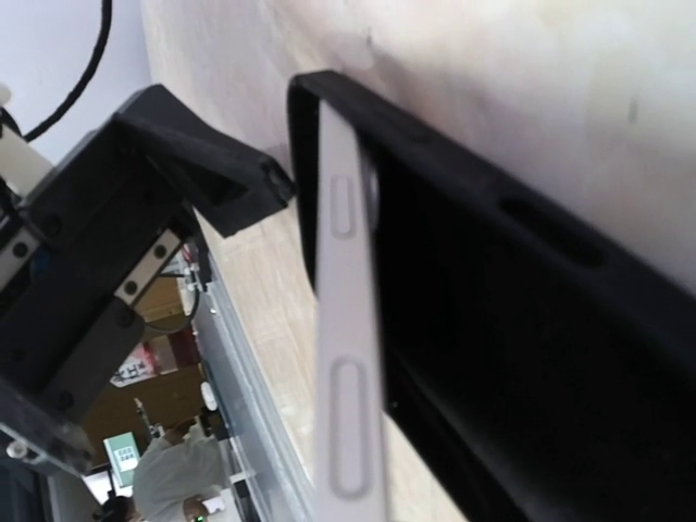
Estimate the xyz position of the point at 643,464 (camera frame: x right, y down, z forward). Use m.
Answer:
(0.044, 0.030, 0.072)

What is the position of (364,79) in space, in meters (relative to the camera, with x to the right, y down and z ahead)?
(0.005, -0.044, 0.131)

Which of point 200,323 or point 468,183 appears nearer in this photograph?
point 468,183

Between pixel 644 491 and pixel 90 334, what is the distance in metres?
0.186

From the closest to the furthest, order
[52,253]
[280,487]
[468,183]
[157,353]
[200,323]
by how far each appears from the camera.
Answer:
[468,183]
[52,253]
[280,487]
[200,323]
[157,353]

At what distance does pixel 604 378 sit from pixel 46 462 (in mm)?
171

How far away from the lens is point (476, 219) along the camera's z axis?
90 mm

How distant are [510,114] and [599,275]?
0.108ft

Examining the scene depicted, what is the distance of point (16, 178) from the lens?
7.39 inches

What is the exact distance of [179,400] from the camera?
13.667 feet

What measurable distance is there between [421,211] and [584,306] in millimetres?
40

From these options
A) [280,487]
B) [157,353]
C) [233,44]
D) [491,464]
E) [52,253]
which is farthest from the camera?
[157,353]

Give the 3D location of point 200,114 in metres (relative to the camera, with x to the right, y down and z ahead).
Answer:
(-0.096, -0.099, 0.361)

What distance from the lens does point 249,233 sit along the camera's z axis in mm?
308

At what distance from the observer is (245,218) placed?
203mm

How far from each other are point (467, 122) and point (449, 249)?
0.024 metres

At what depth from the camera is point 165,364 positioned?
42.82 inches

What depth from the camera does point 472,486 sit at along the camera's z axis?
0.375 ft

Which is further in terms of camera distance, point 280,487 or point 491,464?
point 280,487

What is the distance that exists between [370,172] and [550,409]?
0.054 m

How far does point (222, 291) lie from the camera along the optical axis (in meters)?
0.495

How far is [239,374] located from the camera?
51.8 centimetres

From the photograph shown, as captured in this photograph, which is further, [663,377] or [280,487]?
[280,487]
